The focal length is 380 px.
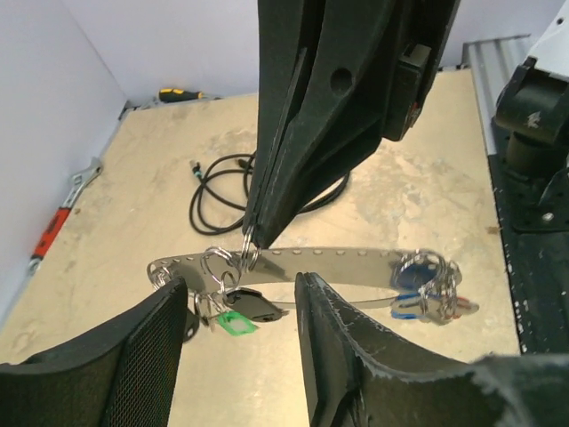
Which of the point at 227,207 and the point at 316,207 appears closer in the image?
the point at 316,207

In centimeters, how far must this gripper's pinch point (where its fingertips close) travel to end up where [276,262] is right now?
2.7

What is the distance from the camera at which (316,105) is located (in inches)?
5.47

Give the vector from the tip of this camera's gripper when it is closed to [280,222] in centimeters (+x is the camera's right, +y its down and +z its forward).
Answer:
(1.3, -2.1, 2.1)

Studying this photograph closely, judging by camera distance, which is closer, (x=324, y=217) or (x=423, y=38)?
(x=423, y=38)

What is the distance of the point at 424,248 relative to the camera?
479 mm

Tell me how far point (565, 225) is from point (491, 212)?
7.6 centimetres

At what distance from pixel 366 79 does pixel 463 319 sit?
0.352 meters

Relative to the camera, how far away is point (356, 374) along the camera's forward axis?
6.7cm

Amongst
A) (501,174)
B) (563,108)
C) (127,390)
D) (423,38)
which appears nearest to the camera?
(127,390)

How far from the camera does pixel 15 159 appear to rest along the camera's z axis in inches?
25.12

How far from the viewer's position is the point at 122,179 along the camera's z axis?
721mm

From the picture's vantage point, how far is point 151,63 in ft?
2.704

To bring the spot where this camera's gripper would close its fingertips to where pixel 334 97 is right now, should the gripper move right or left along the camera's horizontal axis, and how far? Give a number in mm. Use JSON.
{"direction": "right", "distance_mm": 32}

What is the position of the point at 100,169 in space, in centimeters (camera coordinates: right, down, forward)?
(-37.7, -9.0, 75.9)

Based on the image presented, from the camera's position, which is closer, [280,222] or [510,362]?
[510,362]

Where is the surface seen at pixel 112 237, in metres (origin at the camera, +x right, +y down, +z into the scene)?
(-0.292, 0.040, 0.632)

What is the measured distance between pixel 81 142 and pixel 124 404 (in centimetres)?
82.8

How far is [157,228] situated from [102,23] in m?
0.467

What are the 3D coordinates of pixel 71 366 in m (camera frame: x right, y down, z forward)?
(-0.036, 0.025, 0.061)

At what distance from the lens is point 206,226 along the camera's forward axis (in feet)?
1.933

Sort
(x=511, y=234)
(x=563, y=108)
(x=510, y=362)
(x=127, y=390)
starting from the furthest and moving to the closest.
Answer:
(x=511, y=234) > (x=563, y=108) > (x=127, y=390) > (x=510, y=362)

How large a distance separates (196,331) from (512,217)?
0.412 m

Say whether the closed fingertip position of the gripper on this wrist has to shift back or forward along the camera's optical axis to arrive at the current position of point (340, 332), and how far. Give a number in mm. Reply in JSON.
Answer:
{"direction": "back", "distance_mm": 57}

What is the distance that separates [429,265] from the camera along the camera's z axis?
17.7 centimetres

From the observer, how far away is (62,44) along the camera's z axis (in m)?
0.735

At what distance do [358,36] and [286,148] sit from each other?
0.153ft
